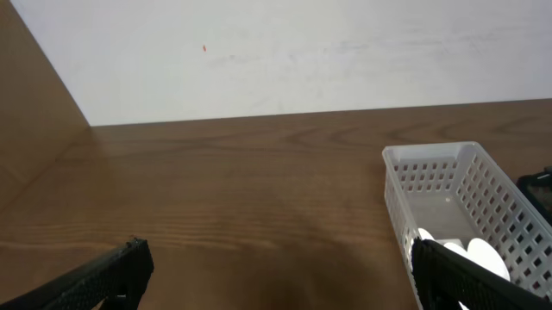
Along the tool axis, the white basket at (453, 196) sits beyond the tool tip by 0.276 metres.
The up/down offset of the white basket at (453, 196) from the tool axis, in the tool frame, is 0.167 metres down.
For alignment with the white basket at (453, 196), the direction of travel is right.
